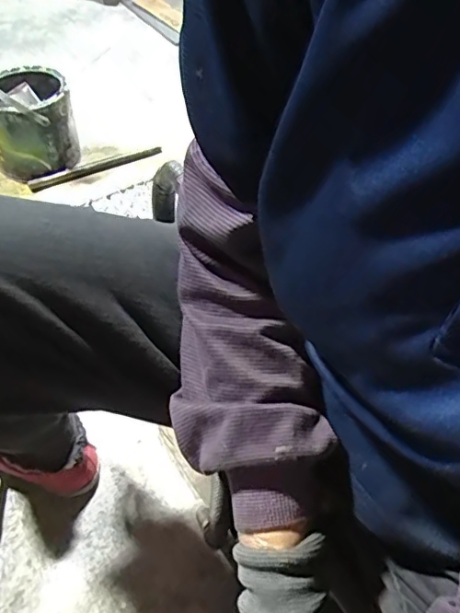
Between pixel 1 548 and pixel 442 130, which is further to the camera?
pixel 1 548

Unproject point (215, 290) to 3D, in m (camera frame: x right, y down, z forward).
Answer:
(-0.009, -0.010, 0.323)

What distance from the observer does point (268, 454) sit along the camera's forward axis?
12.18 inches

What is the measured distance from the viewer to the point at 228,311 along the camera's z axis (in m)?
0.331

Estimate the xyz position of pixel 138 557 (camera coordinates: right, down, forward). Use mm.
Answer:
(-98, 266, 595)

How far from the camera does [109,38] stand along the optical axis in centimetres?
140.9

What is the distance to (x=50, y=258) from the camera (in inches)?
12.95

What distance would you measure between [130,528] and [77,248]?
1.279ft

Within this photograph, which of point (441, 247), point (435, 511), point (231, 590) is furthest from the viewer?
point (231, 590)

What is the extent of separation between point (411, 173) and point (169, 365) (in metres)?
0.234

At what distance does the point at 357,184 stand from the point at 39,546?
0.562 metres

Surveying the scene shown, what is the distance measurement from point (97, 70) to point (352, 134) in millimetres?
1401

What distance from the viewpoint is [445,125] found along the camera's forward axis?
0.547 ft

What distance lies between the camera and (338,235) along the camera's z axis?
0.672 ft

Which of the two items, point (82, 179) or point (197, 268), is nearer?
point (197, 268)

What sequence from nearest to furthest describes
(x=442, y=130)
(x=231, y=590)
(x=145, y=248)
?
(x=442, y=130) < (x=145, y=248) < (x=231, y=590)

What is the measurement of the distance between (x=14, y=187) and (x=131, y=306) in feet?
2.310

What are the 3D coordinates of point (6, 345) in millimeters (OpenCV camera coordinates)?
(-135, 23, 323)

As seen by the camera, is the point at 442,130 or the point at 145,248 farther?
the point at 145,248

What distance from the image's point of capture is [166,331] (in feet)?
1.219

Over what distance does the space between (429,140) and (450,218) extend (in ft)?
0.092

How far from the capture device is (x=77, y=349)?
1.119ft

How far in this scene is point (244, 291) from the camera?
1.048ft
